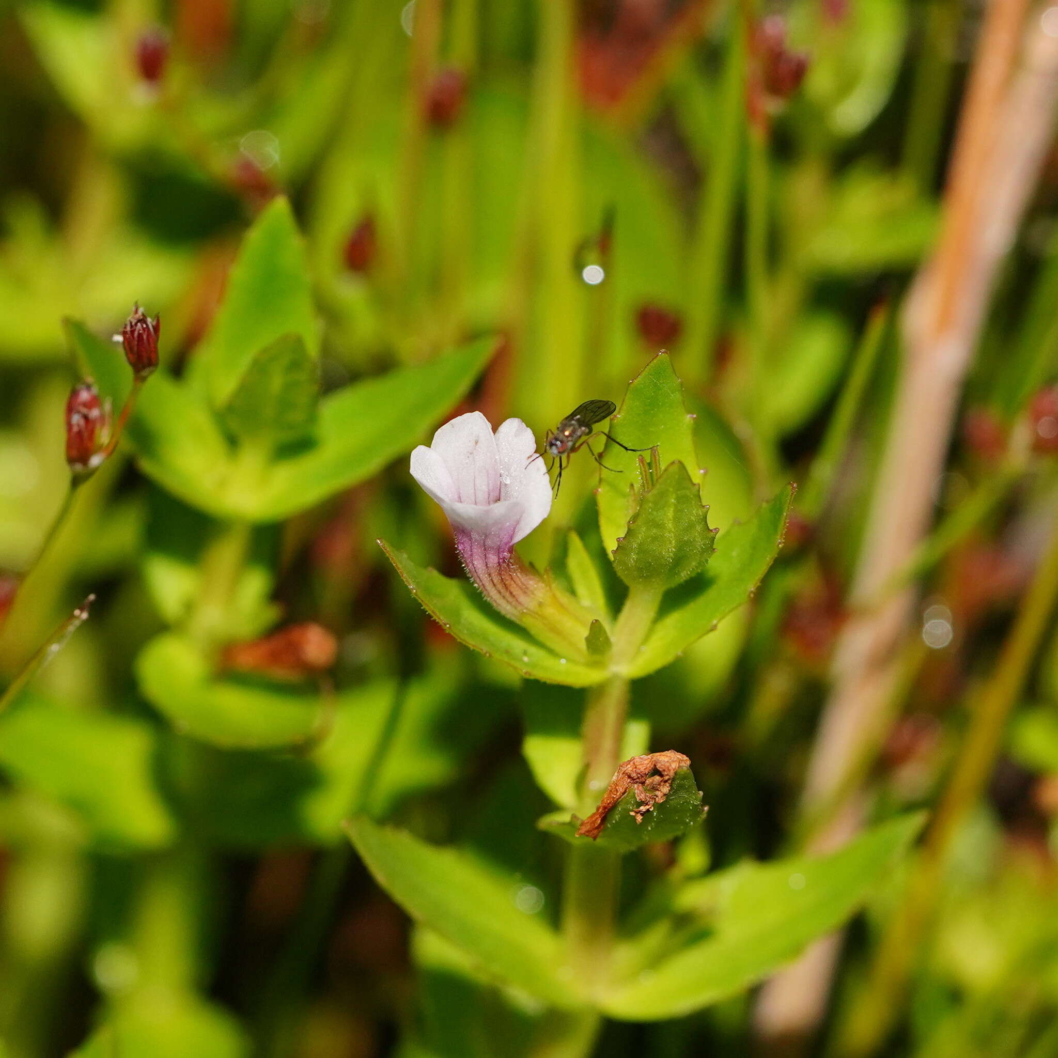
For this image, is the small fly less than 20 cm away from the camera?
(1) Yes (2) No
(1)
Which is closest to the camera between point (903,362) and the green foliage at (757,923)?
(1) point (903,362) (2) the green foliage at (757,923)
(2)
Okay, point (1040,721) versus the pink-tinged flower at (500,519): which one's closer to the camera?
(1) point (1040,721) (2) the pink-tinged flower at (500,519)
(2)
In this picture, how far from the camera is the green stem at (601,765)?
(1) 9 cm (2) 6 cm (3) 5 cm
(1)
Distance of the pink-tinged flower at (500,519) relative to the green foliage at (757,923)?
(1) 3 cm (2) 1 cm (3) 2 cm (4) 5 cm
(1)
